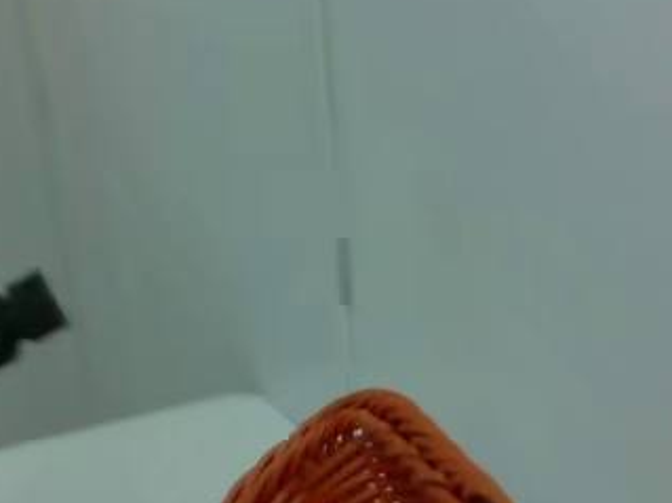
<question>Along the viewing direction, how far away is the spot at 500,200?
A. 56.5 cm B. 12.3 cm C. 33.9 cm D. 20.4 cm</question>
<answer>A</answer>
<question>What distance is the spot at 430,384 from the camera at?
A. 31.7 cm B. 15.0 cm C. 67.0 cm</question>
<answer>C</answer>
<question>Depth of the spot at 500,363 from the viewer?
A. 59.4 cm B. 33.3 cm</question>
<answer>A</answer>
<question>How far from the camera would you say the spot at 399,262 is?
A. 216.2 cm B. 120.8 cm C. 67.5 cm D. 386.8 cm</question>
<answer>C</answer>
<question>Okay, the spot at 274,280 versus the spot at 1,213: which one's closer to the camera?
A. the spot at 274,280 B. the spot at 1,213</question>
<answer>A</answer>
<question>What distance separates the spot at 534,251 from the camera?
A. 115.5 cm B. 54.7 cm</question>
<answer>B</answer>
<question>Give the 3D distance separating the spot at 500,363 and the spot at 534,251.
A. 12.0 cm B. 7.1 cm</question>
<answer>B</answer>
